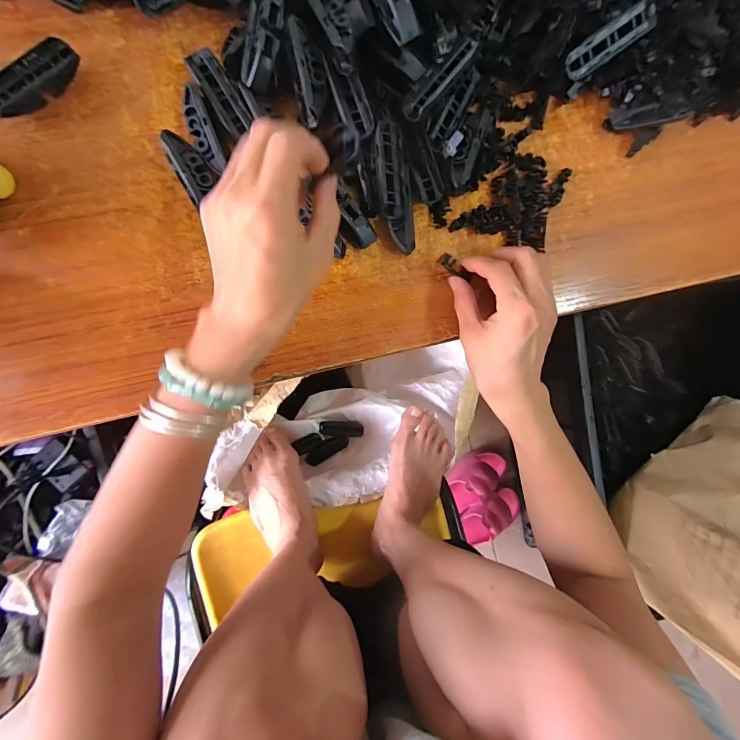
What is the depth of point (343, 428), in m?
0.579
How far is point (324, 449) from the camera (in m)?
0.584
